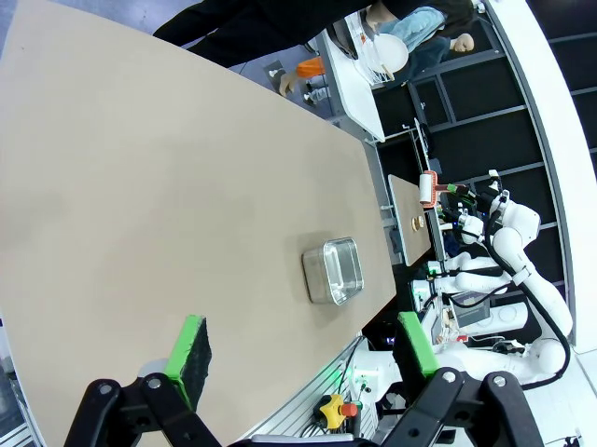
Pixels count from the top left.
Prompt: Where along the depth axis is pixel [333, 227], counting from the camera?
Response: The camera is 820 millimetres from pixel [333, 227].

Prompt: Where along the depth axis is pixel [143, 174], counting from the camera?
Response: The camera is 376 millimetres from pixel [143, 174].

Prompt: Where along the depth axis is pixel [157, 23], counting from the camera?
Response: The camera is 1551 millimetres from pixel [157, 23].

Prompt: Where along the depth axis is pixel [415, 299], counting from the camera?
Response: The camera is 2072 millimetres from pixel [415, 299].

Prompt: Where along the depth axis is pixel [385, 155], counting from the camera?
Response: The camera is 4616 millimetres from pixel [385, 155].

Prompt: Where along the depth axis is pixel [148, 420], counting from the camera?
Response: The camera is 91 millimetres from pixel [148, 420].

